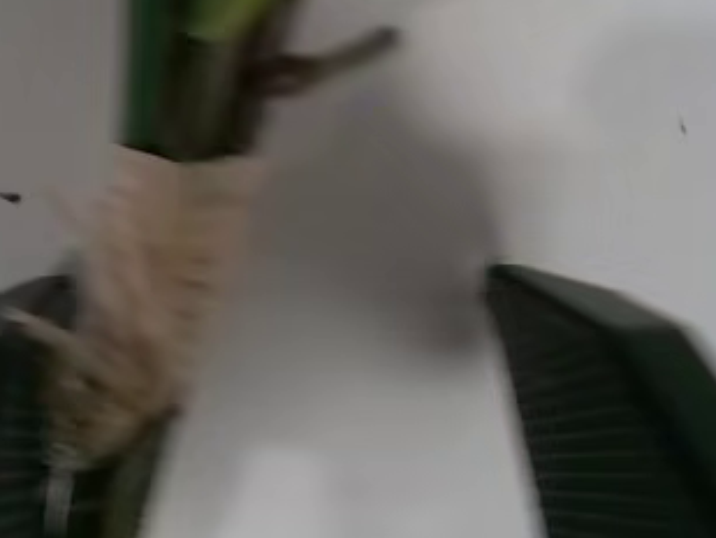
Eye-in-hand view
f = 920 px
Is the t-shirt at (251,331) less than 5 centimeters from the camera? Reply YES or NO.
I can't spot any t-shirt.
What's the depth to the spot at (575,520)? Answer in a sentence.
That's 8.8 centimeters.
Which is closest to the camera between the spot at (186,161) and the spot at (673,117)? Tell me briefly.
The spot at (186,161), I think.
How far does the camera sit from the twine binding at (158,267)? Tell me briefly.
Somewhere near 8.6 centimeters.
